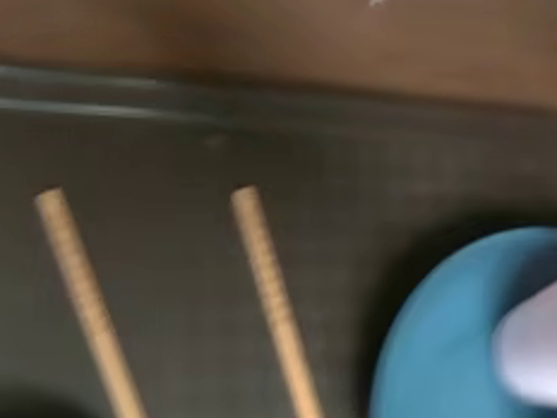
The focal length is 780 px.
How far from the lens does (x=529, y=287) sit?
416 millimetres

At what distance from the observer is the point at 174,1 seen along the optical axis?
1.415ft

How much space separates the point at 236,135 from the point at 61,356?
0.142 m

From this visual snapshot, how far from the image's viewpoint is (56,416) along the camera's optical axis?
0.352 meters

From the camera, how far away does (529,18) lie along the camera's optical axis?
496mm

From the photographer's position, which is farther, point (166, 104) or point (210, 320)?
point (166, 104)

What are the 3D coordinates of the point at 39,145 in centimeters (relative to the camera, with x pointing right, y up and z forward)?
(-11.3, 3.0, 38.6)

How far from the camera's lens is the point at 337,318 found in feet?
1.316

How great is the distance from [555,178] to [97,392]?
290 mm

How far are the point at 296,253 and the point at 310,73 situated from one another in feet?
0.343

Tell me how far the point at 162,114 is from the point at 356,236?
11.9 cm

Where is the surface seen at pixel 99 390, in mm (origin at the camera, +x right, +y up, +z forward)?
(-82, -84, 360)

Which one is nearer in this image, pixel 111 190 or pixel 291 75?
pixel 111 190

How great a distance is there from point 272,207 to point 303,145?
40 millimetres

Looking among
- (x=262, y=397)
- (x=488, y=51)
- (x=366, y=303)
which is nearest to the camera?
(x=262, y=397)

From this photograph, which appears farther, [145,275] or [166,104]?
[166,104]

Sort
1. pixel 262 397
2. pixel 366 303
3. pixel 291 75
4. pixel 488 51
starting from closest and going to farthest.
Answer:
1. pixel 262 397
2. pixel 366 303
3. pixel 291 75
4. pixel 488 51

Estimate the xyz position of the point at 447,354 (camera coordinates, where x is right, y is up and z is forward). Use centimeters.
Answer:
(9.1, -7.8, 40.8)

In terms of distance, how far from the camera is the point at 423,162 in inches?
17.37

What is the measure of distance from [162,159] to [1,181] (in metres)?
0.076

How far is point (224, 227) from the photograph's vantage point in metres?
0.399

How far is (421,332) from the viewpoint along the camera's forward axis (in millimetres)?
395

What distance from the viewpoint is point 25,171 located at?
0.380 metres
